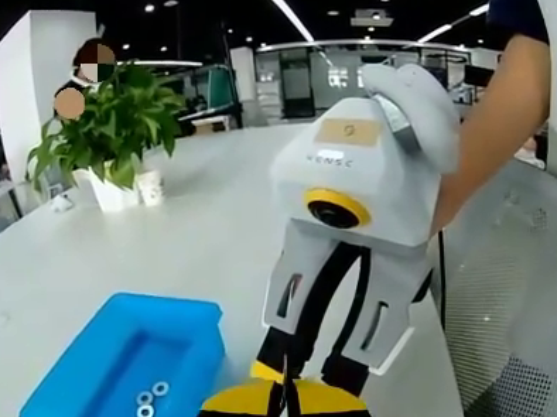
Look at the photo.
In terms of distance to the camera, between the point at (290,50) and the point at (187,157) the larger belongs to the point at (290,50).
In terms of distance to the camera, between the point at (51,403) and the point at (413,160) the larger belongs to the point at (51,403).
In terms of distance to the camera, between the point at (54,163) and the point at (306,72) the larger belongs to the point at (306,72).
